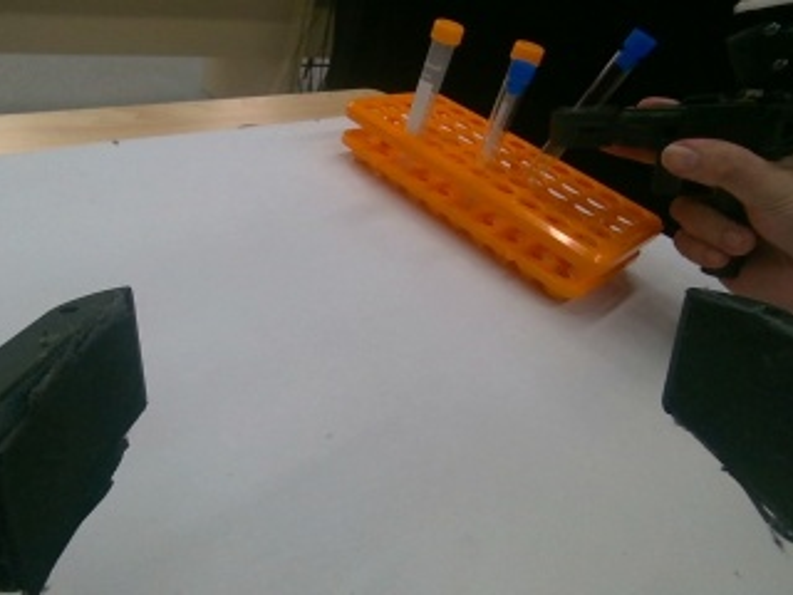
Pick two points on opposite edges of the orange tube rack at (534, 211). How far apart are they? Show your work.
Physical size ≈ 24.4 cm
Edges: (350, 104), (622, 267)
Size in the image = √((622 − 350)² + (267 − 104)²) = 317 px
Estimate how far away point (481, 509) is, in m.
0.233
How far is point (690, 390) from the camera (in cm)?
8.8
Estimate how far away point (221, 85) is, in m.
2.103
